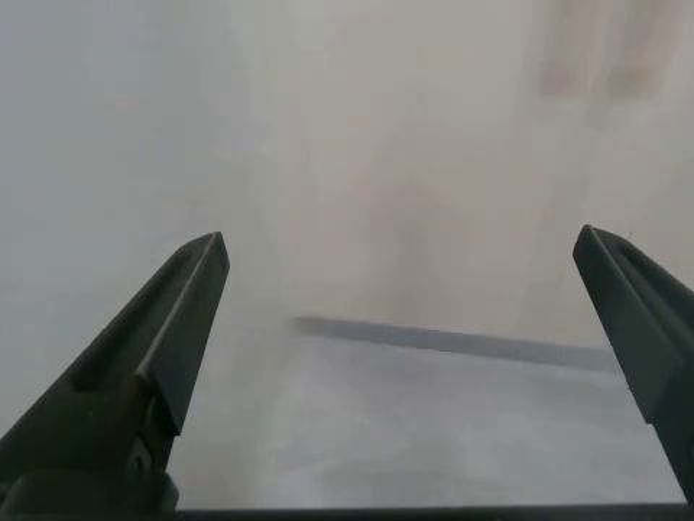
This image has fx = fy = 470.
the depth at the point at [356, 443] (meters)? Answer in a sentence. The distance between the lens and the point at [356, 443] is 0.810 m.
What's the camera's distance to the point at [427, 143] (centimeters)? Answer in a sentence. Relative to the camera, the point at [427, 143] sits at a depth of 64.4 cm.
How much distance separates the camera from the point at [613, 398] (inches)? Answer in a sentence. The camera is separated from the point at [613, 398] by 32.9 in.
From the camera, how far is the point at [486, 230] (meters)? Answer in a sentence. The camera sees the point at [486, 230] at a depth of 0.706 m.
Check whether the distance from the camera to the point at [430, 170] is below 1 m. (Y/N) Y.
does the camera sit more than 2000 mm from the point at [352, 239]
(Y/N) N.
